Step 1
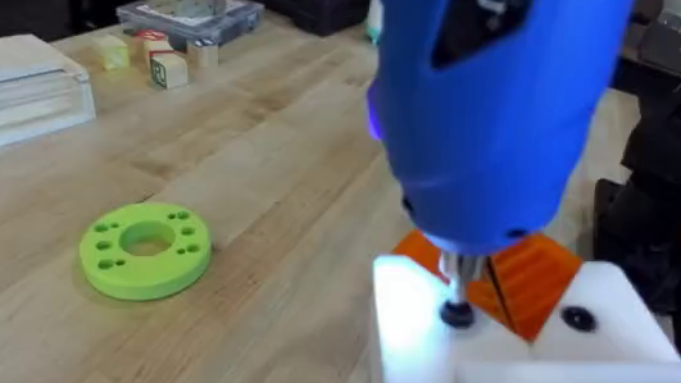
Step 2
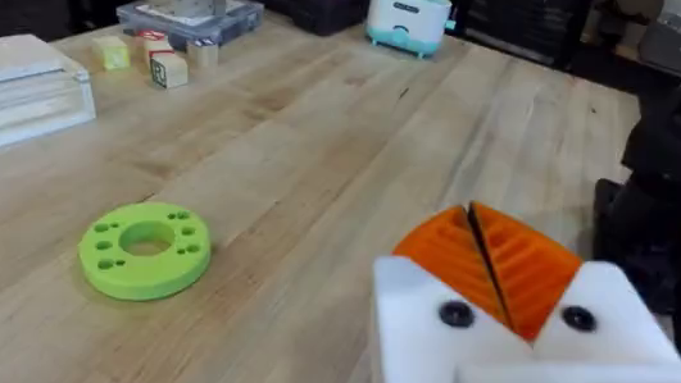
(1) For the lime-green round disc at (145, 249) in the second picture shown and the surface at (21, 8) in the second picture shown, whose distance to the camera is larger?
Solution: The surface at (21, 8) in the second picture shown
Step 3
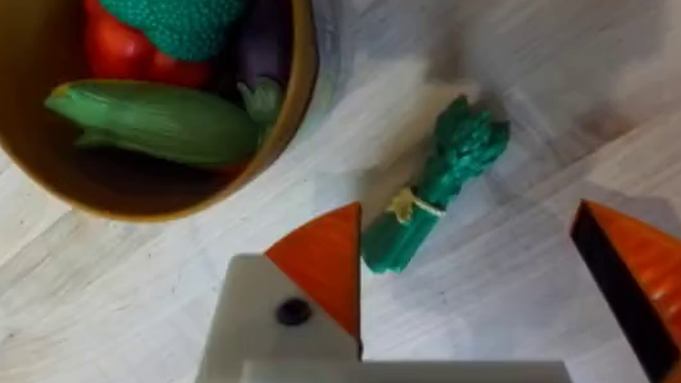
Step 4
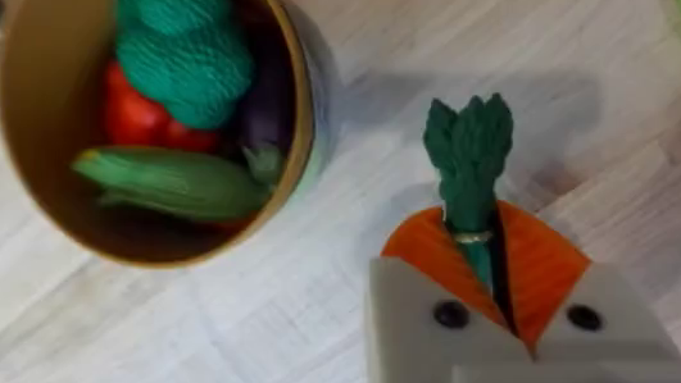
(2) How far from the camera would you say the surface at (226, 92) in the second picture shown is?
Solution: ~591 millimeters
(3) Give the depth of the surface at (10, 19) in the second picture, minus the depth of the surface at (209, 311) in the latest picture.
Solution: 2368 millimeters
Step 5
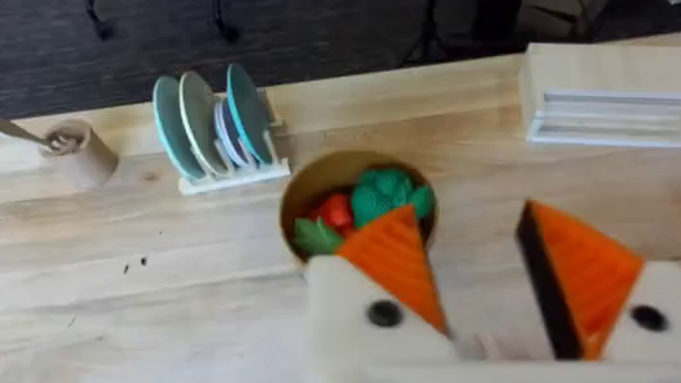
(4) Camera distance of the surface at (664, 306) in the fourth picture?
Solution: ~253 millimeters
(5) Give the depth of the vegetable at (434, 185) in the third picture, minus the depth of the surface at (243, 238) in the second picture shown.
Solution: -168 millimeters
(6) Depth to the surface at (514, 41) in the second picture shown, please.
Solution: ~1753 millimeters
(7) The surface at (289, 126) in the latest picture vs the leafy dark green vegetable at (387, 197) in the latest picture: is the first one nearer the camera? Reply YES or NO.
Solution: NO
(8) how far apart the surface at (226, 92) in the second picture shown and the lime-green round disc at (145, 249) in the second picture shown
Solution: ~285 millimeters
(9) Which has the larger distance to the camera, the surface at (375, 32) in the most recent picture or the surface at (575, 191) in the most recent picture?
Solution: The surface at (375, 32) in the most recent picture
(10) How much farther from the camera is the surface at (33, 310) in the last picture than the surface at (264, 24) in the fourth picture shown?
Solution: 268 millimeters
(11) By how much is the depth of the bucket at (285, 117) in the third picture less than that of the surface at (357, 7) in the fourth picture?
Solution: 111 millimeters
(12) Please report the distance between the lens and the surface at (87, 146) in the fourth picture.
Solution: ~246 millimeters
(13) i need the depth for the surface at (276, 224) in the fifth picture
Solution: ~520 millimeters
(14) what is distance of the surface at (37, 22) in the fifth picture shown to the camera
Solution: ~2233 millimeters
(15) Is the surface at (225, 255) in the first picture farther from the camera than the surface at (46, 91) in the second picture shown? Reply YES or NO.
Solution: NO
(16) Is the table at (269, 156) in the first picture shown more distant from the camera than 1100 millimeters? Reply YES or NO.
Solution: NO
